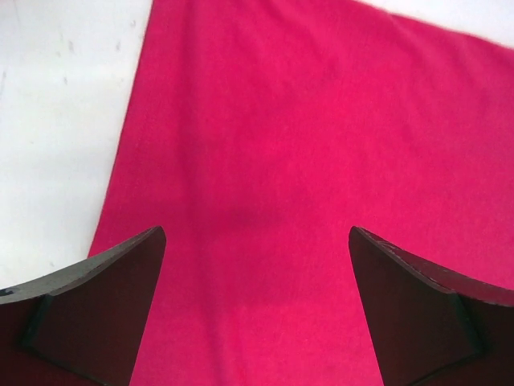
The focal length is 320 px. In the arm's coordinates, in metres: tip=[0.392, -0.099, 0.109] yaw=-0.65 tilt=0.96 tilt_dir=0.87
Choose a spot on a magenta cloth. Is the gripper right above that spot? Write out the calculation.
Magenta cloth: at (290, 122)
Where the gripper would land: (248, 229)
Offset right in the picture ≈ 0.032 m
Offset up in the picture ≈ 0.083 m
Picture right, in the arm's axes = (cos(yaw), sin(yaw)) = (cos(-0.65), sin(-0.65)) = (0.796, -0.605)
Picture up, in the arm's axes = (-sin(yaw), cos(yaw)) = (0.605, 0.796)
Move = offset right × picture right + offset up × picture up = 0.032 × (0.796, -0.605) + 0.083 × (0.605, 0.796) = (0.076, 0.047) m
Target = tip + move = (0.392, -0.099) + (0.076, 0.047) = (0.468, -0.052) m
Length of the move = √(0.076² + 0.047²) = 0.089 m
Lined up (within 0.02 m)? 0.089 ≥ 0.02, so no
